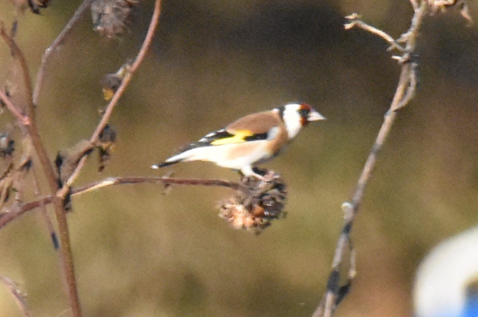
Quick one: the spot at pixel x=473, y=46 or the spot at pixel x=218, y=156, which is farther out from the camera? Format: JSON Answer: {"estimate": "spot at pixel x=473, y=46"}
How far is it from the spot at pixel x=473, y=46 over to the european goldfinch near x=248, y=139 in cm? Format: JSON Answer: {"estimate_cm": 29.5}
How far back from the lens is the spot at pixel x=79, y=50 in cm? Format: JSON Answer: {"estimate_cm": 71.2}
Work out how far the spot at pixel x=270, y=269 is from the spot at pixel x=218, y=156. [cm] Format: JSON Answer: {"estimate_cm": 20.2}
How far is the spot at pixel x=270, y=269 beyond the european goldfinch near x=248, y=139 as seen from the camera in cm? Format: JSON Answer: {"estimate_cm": 15.5}
